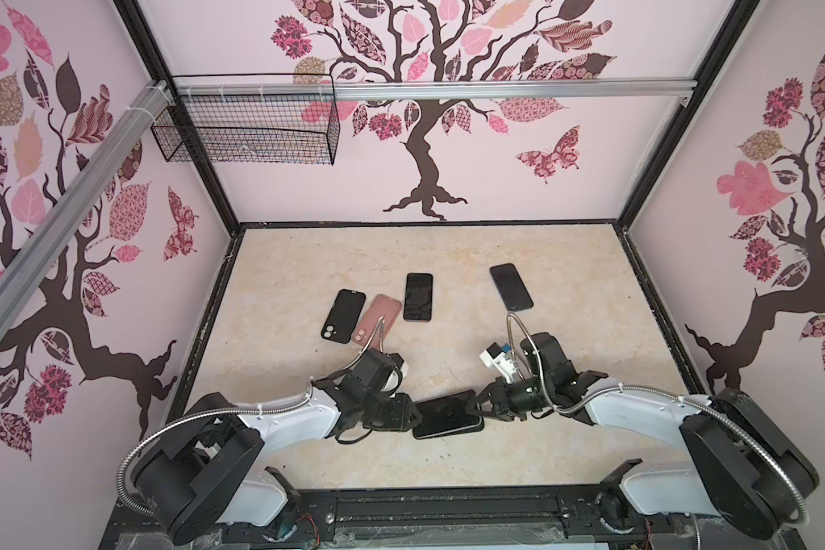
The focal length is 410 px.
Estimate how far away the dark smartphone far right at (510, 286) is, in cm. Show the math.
Endpoints: (498, 263), (522, 310)
True span ~ 14.5 cm
Span in pixels = sqrt((522 - 498)**2 + (310 - 263)**2) = 53 px
Depth = focal length * true span / span in pixels = 410 * 14.5 / 53 = 112.2 cm
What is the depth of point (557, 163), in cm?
115.3
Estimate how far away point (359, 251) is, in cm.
117.1
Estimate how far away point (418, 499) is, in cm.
78.1
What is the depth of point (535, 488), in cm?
79.1
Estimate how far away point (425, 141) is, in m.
1.09
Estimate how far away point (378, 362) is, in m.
0.70
